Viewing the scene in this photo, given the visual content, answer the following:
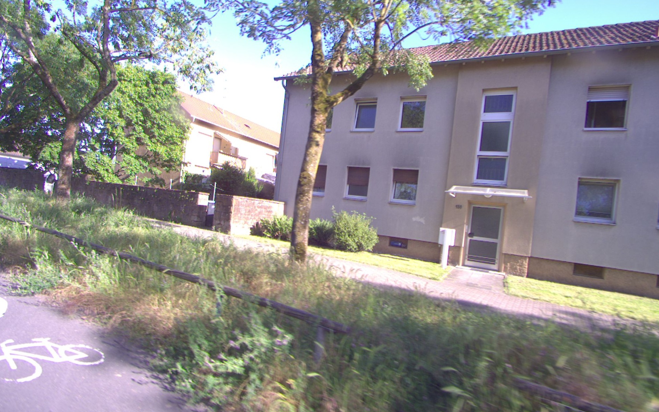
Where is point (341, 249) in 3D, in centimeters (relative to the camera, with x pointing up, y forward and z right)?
(-151, 1233, 45)

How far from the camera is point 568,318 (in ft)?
20.8

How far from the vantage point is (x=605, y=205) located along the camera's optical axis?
424 inches

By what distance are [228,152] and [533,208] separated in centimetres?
2565

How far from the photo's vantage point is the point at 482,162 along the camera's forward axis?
12299 mm

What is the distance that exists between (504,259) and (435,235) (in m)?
2.42

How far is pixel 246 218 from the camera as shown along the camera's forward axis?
13506mm

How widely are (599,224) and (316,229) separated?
905 cm

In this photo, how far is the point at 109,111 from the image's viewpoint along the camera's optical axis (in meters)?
20.8

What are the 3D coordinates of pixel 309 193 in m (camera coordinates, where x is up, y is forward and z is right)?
(0.21, 5.90, -0.34)

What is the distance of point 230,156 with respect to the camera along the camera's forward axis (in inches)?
1242

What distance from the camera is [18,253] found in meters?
5.71

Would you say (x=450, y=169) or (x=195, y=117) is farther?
(x=195, y=117)

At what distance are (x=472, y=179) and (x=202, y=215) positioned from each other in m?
10.5

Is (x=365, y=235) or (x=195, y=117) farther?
(x=195, y=117)

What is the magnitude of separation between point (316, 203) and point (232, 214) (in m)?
3.80

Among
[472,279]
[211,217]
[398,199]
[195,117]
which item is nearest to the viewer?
[472,279]

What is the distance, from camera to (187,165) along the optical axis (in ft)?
84.1

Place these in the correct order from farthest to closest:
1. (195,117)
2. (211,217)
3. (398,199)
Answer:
(195,117)
(211,217)
(398,199)

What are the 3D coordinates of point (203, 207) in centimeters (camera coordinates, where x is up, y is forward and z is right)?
(-7, 1408, -514)

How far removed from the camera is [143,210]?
15868 mm

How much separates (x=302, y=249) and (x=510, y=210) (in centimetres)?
866

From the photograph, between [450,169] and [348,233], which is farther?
[450,169]
